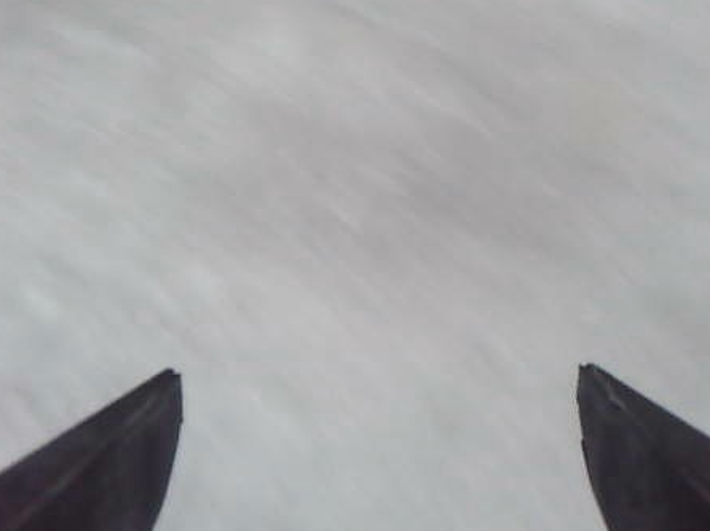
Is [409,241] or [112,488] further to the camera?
[409,241]

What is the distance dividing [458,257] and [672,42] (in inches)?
5.74

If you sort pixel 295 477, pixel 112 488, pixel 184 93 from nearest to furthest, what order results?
pixel 112 488 → pixel 295 477 → pixel 184 93

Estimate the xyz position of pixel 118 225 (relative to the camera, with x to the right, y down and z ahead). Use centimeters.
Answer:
(-10.0, -1.7, 31.0)

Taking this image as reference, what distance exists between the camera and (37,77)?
31.8 centimetres

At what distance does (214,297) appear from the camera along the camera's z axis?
30.7 cm

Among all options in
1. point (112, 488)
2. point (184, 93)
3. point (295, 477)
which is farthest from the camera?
point (184, 93)

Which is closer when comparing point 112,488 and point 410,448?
point 112,488

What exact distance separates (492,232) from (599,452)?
0.679 feet

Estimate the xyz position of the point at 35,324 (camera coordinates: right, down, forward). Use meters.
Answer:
(-0.130, 0.024, 0.303)

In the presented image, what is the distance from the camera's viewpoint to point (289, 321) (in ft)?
1.01

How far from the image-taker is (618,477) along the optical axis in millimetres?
107

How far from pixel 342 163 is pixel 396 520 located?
0.15m

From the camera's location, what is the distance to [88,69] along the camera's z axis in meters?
0.32

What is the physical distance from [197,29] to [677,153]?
0.23 metres

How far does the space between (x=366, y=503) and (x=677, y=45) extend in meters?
0.25

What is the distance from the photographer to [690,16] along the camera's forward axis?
33.2cm

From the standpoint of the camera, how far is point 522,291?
0.31 metres

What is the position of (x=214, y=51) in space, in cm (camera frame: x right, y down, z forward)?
(-6.3, -9.6, 32.3)

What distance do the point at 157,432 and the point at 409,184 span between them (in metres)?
0.22

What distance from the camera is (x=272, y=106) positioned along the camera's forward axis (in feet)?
1.05

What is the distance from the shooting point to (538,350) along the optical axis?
308 mm
